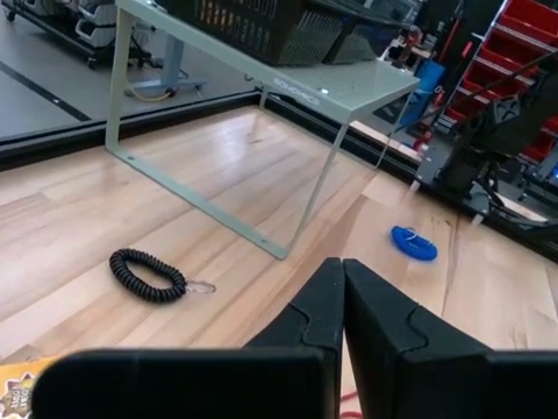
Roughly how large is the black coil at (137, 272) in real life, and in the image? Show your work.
Actual size ≈ 6.0 cm
Edges: (110, 257), (182, 296)
Size in the image = √((182 - 110)² + (296 - 257)²) = 82 px
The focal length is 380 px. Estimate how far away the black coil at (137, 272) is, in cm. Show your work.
Distance from the camera = focal length × actual size / size in the image = 380 × 6.0 / 82 = 27.8 cm
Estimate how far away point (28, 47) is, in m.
2.467
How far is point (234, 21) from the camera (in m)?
0.282
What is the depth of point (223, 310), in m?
0.279
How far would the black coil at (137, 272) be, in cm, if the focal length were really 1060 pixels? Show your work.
Distance from the camera = focal length × actual size / size in the image = 1060 × 6.0 / 82 = 77.6 cm
